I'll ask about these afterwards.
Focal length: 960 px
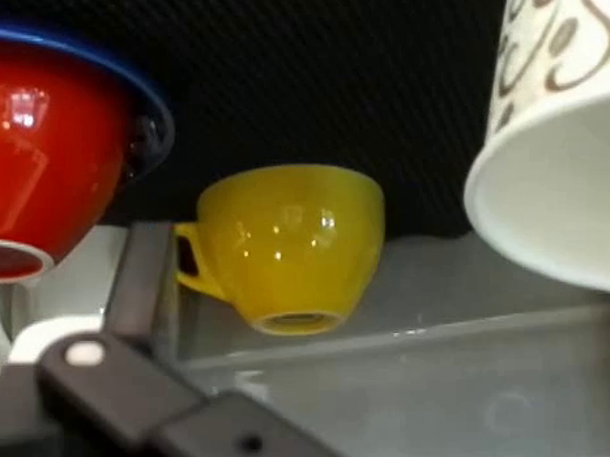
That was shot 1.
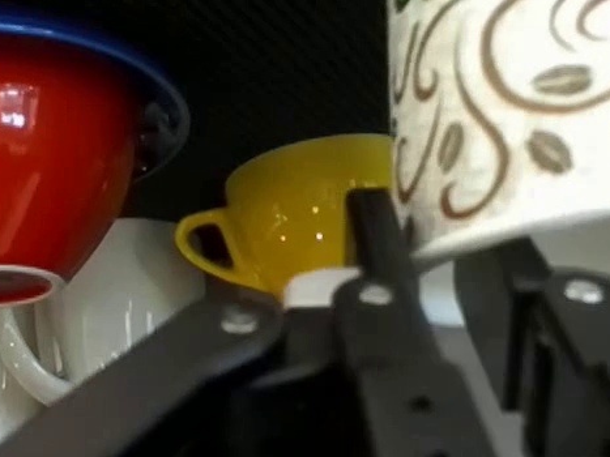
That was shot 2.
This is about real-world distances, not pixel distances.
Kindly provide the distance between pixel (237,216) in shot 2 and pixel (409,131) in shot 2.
approximately 24.7 centimetres
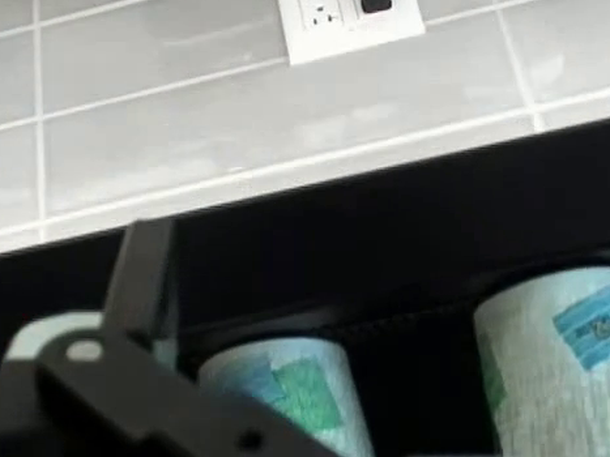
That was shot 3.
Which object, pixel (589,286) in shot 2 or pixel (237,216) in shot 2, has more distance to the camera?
pixel (237,216) in shot 2
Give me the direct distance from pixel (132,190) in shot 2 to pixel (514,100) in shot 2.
approximately 27.8 centimetres
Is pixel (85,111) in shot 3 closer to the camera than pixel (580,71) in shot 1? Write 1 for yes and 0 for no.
0
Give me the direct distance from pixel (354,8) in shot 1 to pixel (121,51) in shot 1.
approximately 8.2 centimetres
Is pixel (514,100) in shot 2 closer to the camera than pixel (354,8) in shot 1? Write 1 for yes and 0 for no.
1
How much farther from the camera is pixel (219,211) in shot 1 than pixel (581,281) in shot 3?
10.6 centimetres
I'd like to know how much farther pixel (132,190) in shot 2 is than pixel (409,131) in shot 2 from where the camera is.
approximately 23.7 centimetres
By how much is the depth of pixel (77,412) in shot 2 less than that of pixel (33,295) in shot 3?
25.5 centimetres
